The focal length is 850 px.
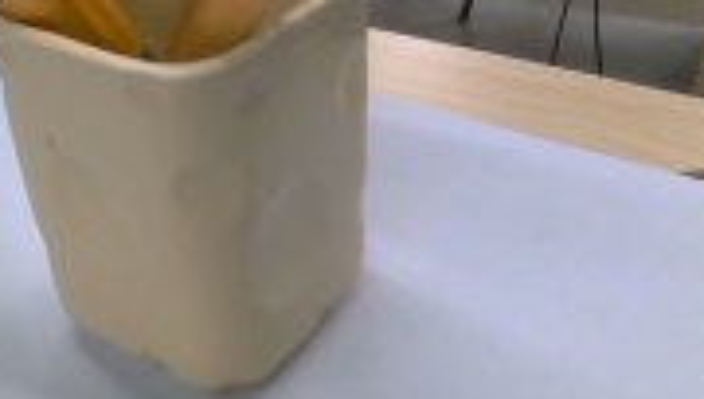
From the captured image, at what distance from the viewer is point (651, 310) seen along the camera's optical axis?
0.277 m

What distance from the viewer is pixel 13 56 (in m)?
0.201

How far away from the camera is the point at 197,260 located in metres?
0.208

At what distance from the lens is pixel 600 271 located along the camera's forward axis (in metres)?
0.292

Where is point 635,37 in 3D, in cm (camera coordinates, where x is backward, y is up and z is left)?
(-156.7, 28.7, -49.2)

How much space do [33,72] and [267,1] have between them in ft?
0.200

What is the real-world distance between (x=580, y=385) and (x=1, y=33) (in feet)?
0.605

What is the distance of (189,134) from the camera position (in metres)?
0.187

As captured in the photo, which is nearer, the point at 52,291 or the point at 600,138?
the point at 52,291

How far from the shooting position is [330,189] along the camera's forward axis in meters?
0.237

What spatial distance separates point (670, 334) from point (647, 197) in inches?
2.81

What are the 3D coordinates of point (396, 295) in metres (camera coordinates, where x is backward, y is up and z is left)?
(-0.282, -0.031, -0.014)

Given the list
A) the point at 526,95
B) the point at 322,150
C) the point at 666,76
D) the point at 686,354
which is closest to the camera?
the point at 322,150

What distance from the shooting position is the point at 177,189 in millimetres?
196

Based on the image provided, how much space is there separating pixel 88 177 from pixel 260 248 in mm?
47

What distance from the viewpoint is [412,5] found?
1.851 meters

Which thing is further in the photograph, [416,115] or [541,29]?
[541,29]

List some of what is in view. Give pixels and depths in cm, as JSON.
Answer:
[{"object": "cup", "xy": [193, 189], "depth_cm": 19.6}]
